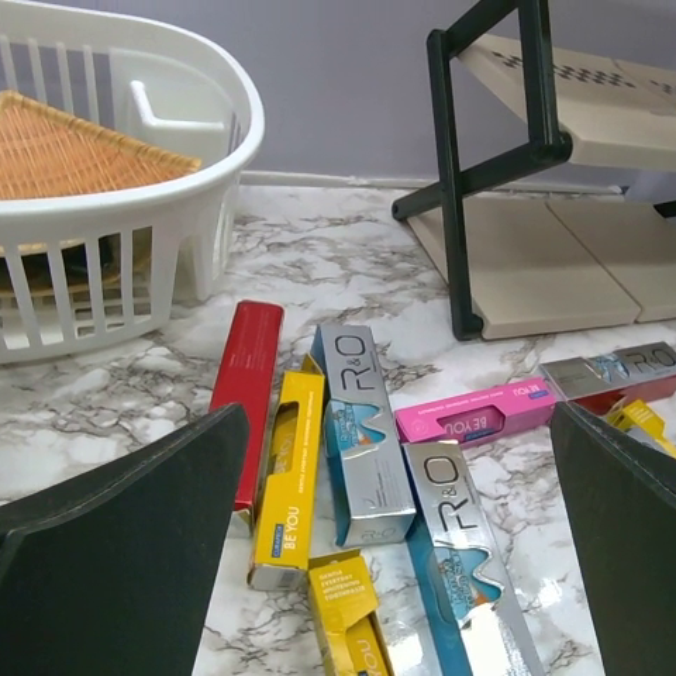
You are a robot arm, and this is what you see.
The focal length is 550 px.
The pink carton located at (482, 416) sits 47.9 centimetres from the camera.
The yellow carton located at (279, 564) is roughly 3.2 centimetres across.
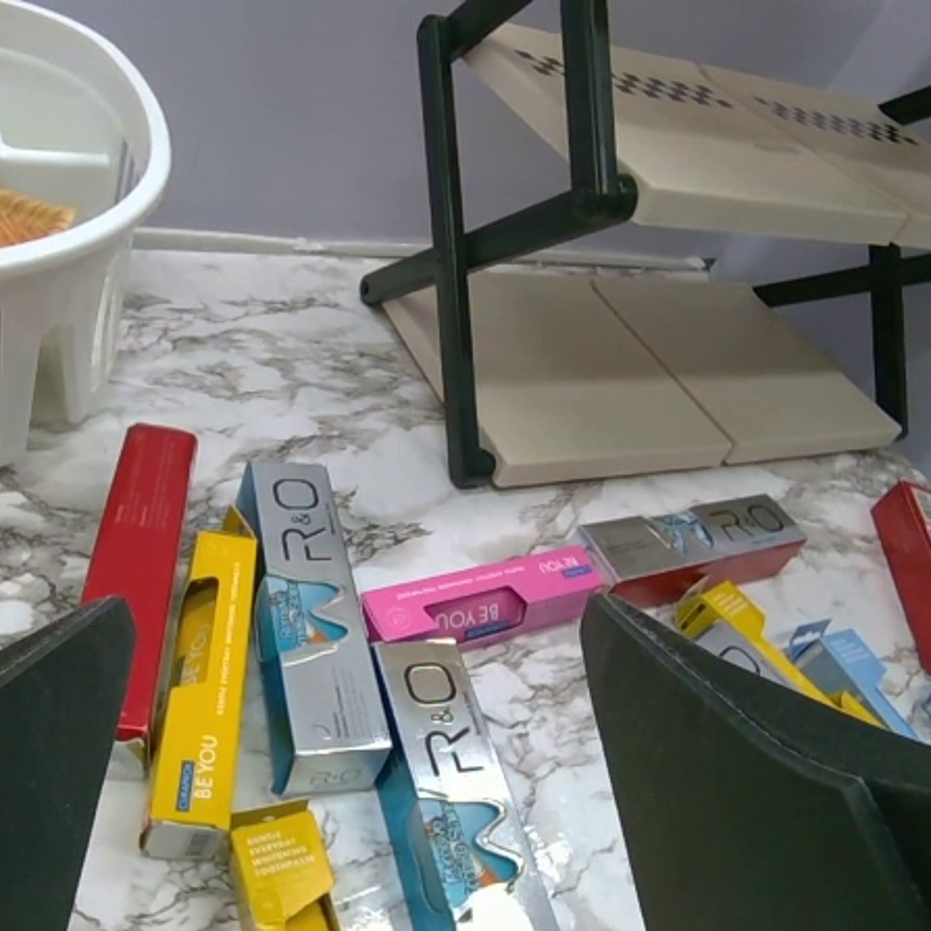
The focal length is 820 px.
The pink carton located at (486, 605) sits 47.0 centimetres from the camera.
The pink carton located at (486, 605) is roughly 4.7 centimetres across.
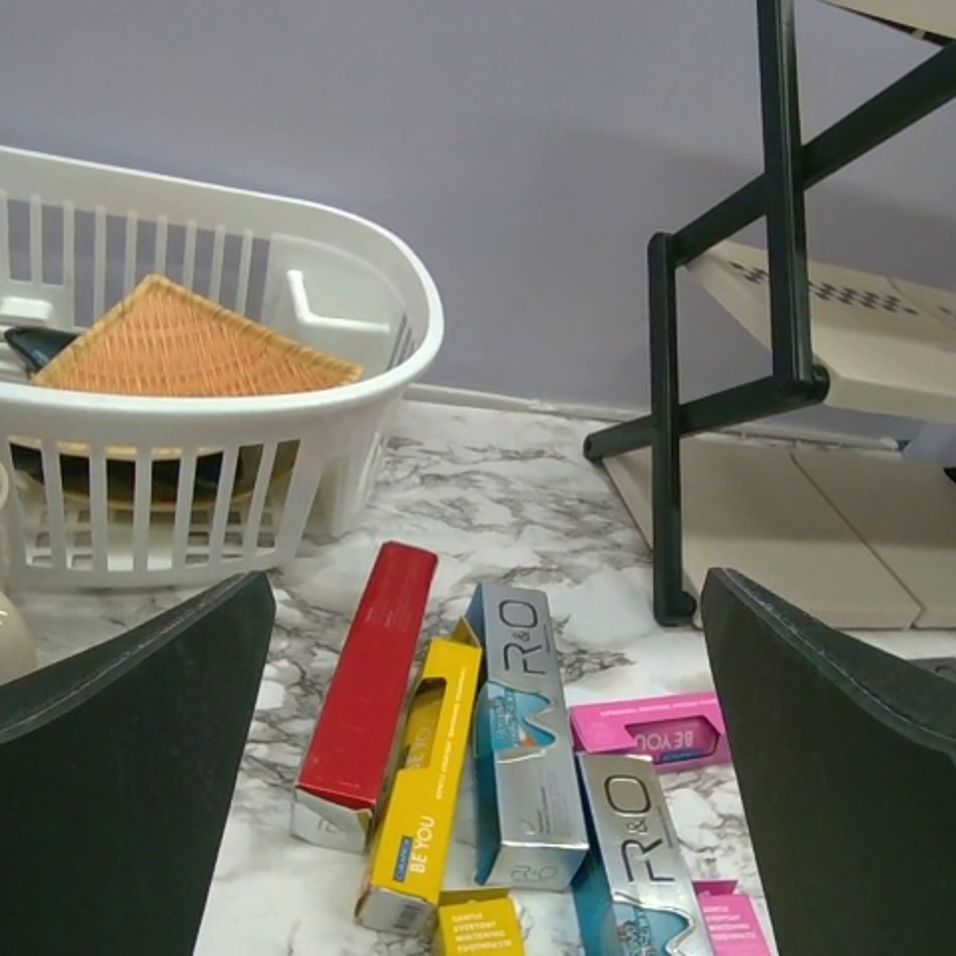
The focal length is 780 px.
The red carton located at (339, 795) sits 37.4 centimetres from the camera.
The red carton located at (339, 795) is roughly 4.1 centimetres across.
